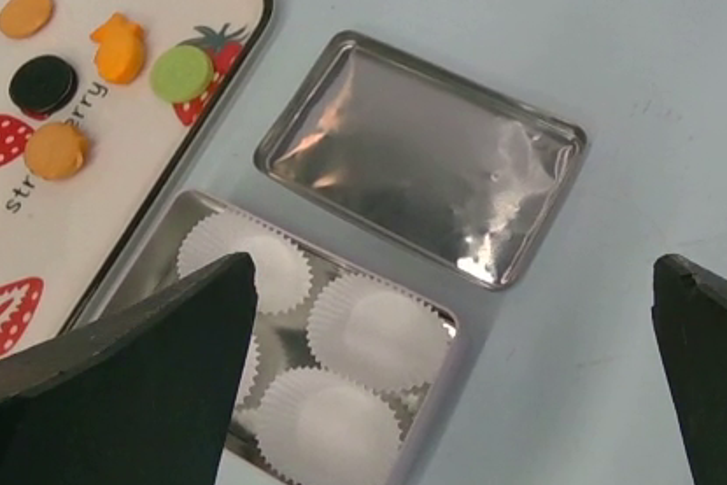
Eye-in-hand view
<question>Which is physically smaller: the tray at (438, 163), or the green disc?</question>
<answer>the green disc</answer>
<question>What should the robot do to move the tray at (438, 163) to where the green disc at (181, 70) is? Give the distances along the camera's left/right, up/down and forward/back.</question>
<answer>left: 18 centimeters; up: 7 centimeters; forward: 4 centimeters</answer>
